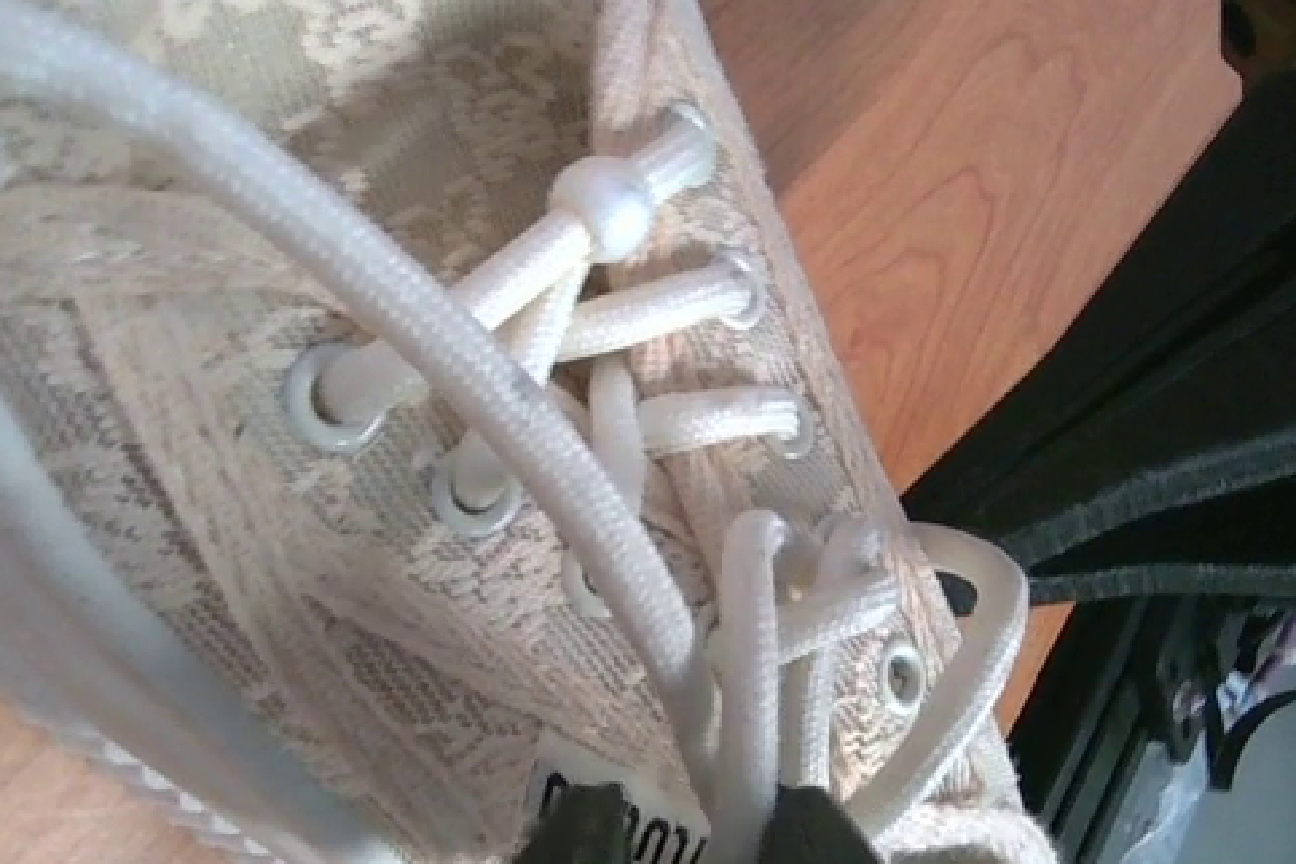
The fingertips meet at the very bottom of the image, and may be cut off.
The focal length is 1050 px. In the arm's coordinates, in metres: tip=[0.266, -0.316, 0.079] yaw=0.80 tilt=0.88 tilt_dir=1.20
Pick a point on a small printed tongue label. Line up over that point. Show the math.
Small printed tongue label: at (666, 830)
Where the gripper would land: (698, 850)
Error right in the image: about 0.005 m (measured parallel to the ground, though from here the point appears left of the landing spot)
Error up in the image: about -0.002 m
Image right, in the arm's axes = (cos(yaw), sin(yaw)) = (cos(0.80), sin(0.80)) = (0.697, 0.717)
Image up, in the arm's axes = (-sin(yaw), cos(yaw)) = (-0.717, 0.697)
Move = error right * image right + error up * image up = 0.005 * (0.697, 0.717) + (-0.002) * (-0.717, 0.697) = (0.005, 0.002) m
Target = tip + move = (0.266, -0.316) + (0.005, 0.002) = (0.271, -0.314) m
Length of the move = sqrt(0.005^2 + 0.002^2) = 0.005 m
Lined up to begin with (within 0.02 m)? 0.005 < 0.02, so yes
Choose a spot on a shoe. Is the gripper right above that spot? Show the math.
Shoe: at (358, 427)
Where the gripper would land: (698, 850)
Error right in the image: about -0.019 m
Error up in the image: about 0.038 m
Image right, in the arm's axes = (cos(yaw), sin(yaw)) = (cos(0.80), sin(0.80)) = (0.697, 0.717)
Image up, in the arm's axes = (-sin(yaw), cos(yaw)) = (-0.717, 0.697)
Move = error right * image right + error up * image up = -0.019 * (0.697, 0.717) + 0.038 * (-0.717, 0.697) = (-0.040, 0.013) m
Target = tip + move = (0.266, -0.316) + (-0.040, 0.013) = (0.226, -0.303) m
Length of the move = sqrt((-0.040)^2 + 0.013^2) = 0.042 m
Lined up (within 0.02 m)? 0.042 >= 0.02, so no
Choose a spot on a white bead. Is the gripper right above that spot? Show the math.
White bead: at (602, 191)
Where the gripper would land: (698, 850)
Error right in the image: about -0.001 m
Error up in the image: about 0.059 m
Image right, in the arm's axes = (cos(yaw), sin(yaw)) = (cos(0.80), sin(0.80)) = (0.697, 0.717)
Image up, in the arm's axes = (-sin(yaw), cos(yaw)) = (-0.717, 0.697)
Move = error right * image right + error up * image up = -0.001 * (0.697, 0.717) + 0.059 * (-0.717, 0.697) = (-0.043, 0.040) m
Target = tip + move = (0.266, -0.316) + (-0.043, 0.040) = (0.223, -0.276) m
Length of the move = sqrt((-0.043)^2 + 0.040^2) = 0.059 m
Lined up (within 0.02 m)? 0.059 >= 0.02, so no
